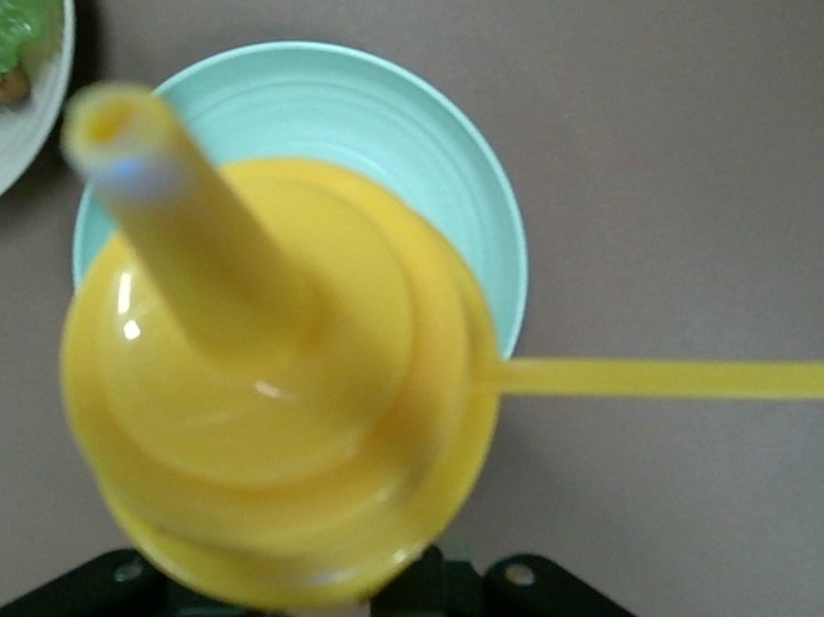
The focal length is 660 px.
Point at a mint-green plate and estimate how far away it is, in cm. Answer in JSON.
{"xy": [297, 100], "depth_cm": 29.1}
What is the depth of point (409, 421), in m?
0.07
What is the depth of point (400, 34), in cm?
29.6
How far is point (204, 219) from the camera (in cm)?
5.8
